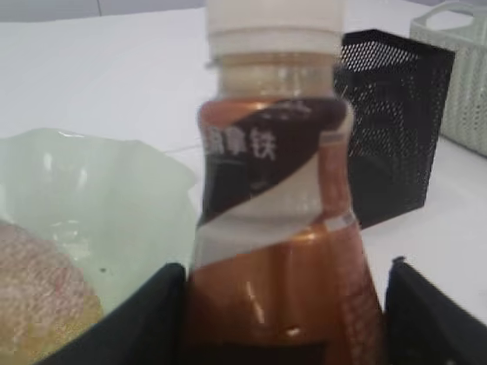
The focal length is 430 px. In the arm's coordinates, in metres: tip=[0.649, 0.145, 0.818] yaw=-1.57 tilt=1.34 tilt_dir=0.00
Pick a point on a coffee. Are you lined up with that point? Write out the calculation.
Coffee: at (278, 250)
Spot straight below the gripper: (286, 296)
Error right in the image ≈ -0.003 m
Error up in the image ≈ -0.017 m (measured in the arm's xy plane; from this camera angle, the point appears above the landing spot)
Image right, in the arm's axes = (cos(yaw), sin(yaw)) = (cos(-1.57), sin(-1.57)) = (0.001, -1.000)
Image up, in the arm's axes = (-sin(yaw), cos(yaw)) = (1.000, 0.001)
Move = error right × image right + error up × image up = -0.003 × (0.001, -1.000) + (-0.017) × (1.000, 0.001) = (-0.017, 0.003) m
Goal = tip + move = (0.649, 0.145) + (-0.017, 0.003) = (0.632, 0.148) m
Length of the move = √((-0.017)² + 0.003²) = 0.017 m
Lined up (within 0.02 m)? 0.017 < 0.02, so yes
